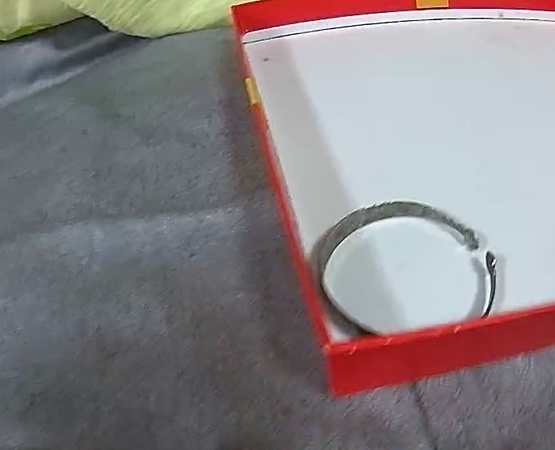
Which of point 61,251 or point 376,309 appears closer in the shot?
point 376,309

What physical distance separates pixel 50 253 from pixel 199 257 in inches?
2.96

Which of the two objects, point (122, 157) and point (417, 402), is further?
point (122, 157)

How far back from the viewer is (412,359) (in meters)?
0.13

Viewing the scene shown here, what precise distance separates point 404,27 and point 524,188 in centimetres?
17.4

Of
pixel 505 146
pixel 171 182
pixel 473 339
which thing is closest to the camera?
pixel 473 339

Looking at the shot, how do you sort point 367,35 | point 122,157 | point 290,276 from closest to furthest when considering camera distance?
point 290,276, point 122,157, point 367,35

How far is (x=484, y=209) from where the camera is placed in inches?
7.42

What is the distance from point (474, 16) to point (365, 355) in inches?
12.01

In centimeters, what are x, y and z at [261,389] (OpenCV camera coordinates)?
(-0.5, 5.2, 15.2)

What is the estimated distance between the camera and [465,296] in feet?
0.53

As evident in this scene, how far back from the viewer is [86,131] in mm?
290

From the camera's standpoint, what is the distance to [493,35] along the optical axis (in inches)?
12.04

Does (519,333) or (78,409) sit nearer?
(519,333)

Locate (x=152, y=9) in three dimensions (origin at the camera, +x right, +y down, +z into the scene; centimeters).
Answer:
(-9.3, -17.4, 35.7)

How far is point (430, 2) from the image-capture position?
0.32 m

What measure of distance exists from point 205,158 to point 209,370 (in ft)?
0.40

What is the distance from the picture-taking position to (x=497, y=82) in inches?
10.11

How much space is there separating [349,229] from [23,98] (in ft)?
1.07

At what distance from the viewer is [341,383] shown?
139 mm

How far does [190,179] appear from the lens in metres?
0.24

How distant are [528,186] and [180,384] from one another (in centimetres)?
16.3

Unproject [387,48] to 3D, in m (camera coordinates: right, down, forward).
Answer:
(0.069, -0.114, 0.296)
